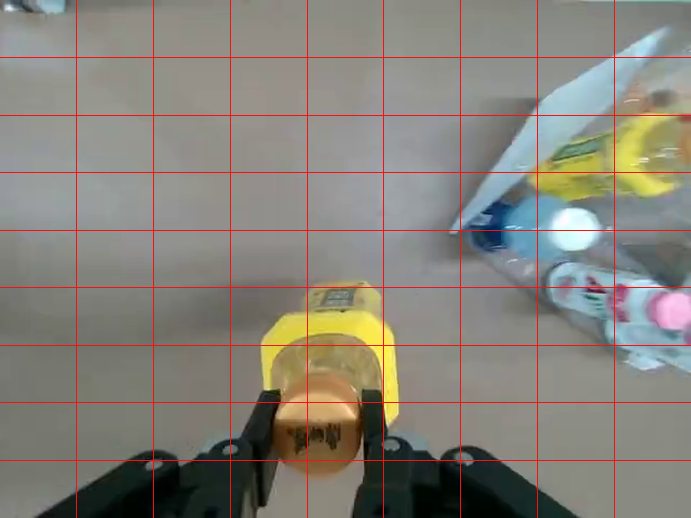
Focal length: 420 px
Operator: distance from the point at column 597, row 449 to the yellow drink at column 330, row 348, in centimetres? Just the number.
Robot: 66.5
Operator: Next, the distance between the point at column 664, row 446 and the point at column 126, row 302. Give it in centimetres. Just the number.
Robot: 83.9
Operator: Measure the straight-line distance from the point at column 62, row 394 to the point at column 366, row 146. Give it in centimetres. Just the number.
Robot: 56.0
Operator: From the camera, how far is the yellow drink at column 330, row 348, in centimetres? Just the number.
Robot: 17.1
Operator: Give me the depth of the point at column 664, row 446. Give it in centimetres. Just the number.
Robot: 64.6
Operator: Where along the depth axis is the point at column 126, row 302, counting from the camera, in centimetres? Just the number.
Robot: 58.8
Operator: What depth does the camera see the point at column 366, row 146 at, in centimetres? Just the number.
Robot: 58.6
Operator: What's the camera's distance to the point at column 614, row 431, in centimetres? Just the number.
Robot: 64.0
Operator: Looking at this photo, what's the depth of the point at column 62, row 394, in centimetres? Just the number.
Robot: 59.3
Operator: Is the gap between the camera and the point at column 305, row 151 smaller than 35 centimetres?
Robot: no
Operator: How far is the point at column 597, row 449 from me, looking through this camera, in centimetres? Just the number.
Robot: 64.1
